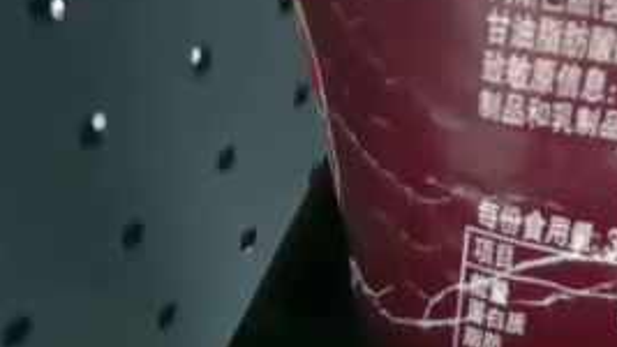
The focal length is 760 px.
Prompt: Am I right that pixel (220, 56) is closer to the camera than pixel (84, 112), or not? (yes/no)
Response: no

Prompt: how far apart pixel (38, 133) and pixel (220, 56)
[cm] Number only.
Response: 4.0

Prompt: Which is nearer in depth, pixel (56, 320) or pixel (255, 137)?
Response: pixel (56, 320)

